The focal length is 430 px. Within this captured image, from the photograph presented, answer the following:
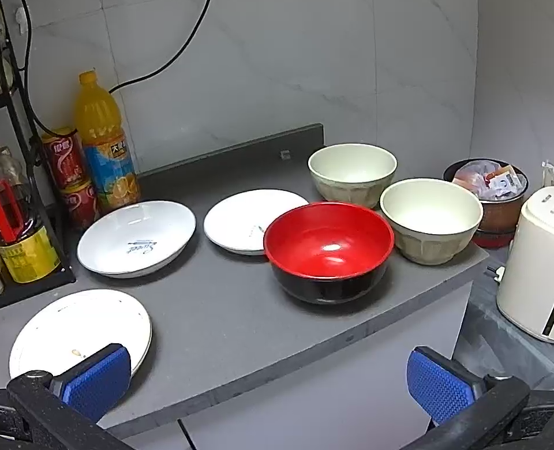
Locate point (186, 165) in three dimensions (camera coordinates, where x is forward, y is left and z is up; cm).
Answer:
(82.2, 17.7, 11.9)

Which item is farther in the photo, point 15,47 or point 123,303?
point 15,47

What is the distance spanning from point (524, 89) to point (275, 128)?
2.223 feet

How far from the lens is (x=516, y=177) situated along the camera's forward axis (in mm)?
925

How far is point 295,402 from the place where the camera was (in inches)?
20.54

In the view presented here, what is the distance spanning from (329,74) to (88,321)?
691 millimetres

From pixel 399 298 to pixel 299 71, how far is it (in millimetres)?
540

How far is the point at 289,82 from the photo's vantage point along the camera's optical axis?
2.801 feet

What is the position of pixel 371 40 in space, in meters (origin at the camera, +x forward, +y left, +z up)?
(0.891, -0.216, 0.421)

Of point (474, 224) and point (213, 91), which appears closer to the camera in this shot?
point (474, 224)

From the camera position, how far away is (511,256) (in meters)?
0.73

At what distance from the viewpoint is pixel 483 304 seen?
804 mm

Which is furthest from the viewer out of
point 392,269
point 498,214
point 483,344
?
point 498,214

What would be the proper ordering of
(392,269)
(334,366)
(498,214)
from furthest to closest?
(498,214) → (392,269) → (334,366)

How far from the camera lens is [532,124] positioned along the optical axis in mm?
966

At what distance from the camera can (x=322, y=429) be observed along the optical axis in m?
0.59

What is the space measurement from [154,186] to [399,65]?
0.64 meters

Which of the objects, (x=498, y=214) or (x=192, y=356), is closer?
(x=192, y=356)

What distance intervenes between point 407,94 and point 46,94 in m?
0.82

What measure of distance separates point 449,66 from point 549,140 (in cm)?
33.3

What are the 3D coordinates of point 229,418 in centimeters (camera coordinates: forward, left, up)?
(47.8, 5.7, -23.5)

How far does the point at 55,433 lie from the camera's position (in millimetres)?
61

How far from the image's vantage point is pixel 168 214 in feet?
2.30
